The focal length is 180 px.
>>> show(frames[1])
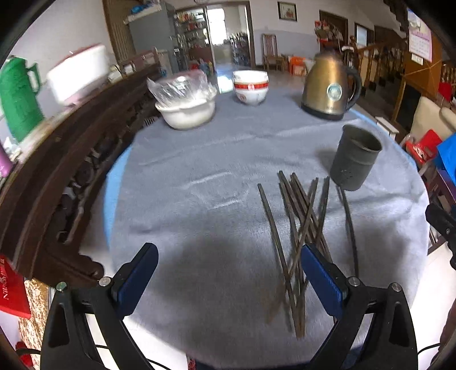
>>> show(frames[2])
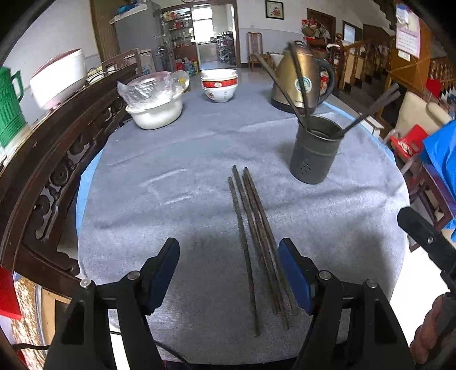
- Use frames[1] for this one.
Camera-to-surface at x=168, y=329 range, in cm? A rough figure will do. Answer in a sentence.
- Looking through the camera, the surface at x=168, y=329 is about 16 centimeters away.
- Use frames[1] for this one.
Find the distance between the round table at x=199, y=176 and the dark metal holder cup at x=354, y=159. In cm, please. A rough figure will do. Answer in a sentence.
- Going straight from the round table at x=199, y=176 to the dark metal holder cup at x=354, y=159 covers 28 centimeters.
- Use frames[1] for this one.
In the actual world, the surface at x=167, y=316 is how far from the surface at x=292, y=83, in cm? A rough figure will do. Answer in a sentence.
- A string stretched from the surface at x=167, y=316 to the surface at x=292, y=83 would measure 350 centimeters.
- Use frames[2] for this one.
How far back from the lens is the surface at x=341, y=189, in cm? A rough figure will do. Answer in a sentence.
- The estimated depth of the surface at x=341, y=189 from the camera is 28 centimeters.
